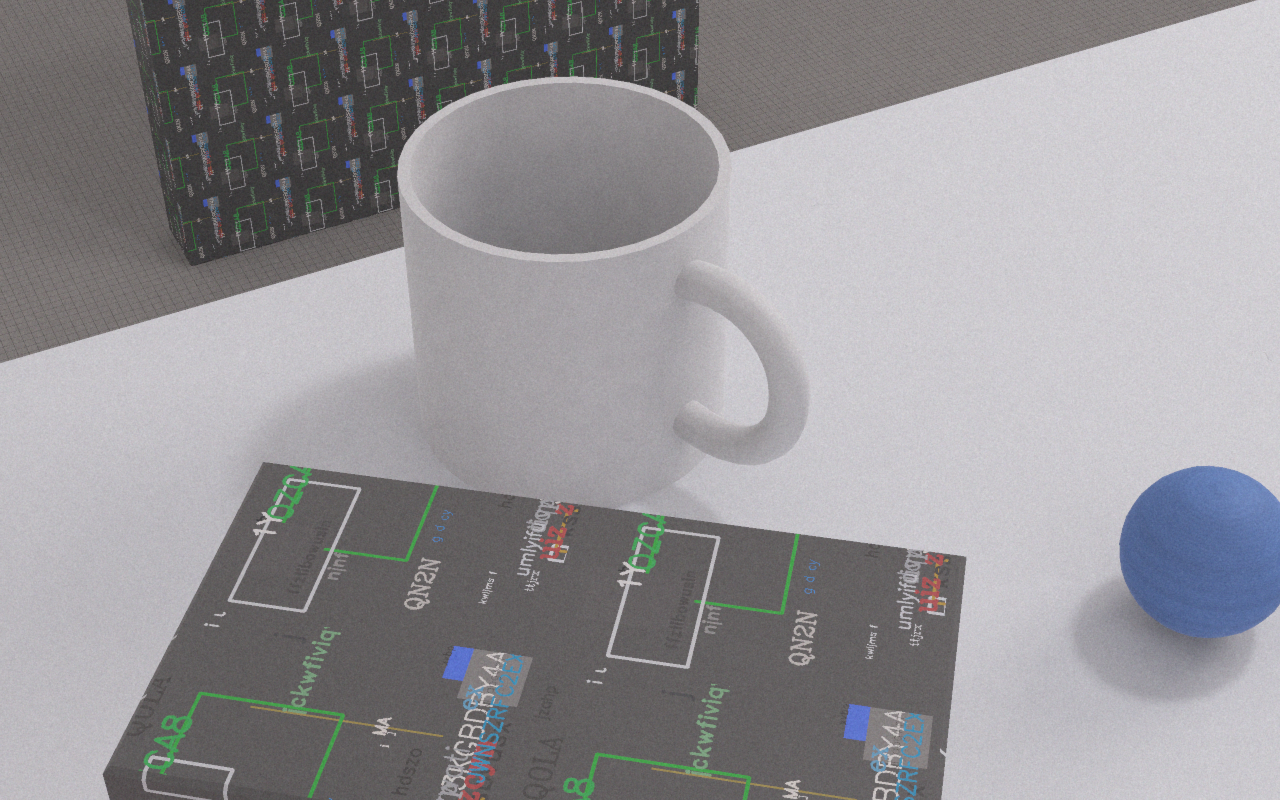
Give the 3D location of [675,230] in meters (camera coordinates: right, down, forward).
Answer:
(0.008, -0.039, 0.461)

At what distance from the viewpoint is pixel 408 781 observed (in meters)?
0.238

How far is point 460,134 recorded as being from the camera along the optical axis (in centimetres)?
50.8

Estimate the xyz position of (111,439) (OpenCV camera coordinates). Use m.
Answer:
(-0.139, 0.010, 0.523)

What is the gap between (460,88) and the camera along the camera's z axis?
211.9cm

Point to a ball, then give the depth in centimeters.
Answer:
(1204, 551), 44.2 centimeters

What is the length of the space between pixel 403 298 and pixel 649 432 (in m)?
0.111

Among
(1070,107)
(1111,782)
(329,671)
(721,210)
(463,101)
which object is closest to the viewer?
(329,671)

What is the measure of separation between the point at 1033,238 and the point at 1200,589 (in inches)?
6.81

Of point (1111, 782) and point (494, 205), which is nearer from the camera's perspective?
point (1111, 782)

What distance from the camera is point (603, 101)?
0.514 meters

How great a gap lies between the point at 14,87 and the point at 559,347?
2074 millimetres

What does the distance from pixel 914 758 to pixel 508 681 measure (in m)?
0.051

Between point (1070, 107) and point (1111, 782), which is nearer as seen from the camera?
point (1111, 782)

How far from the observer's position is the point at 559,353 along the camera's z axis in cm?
46.9

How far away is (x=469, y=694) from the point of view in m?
0.249

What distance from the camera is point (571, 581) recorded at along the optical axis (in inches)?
10.38

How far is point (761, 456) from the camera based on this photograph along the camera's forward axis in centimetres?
47.9
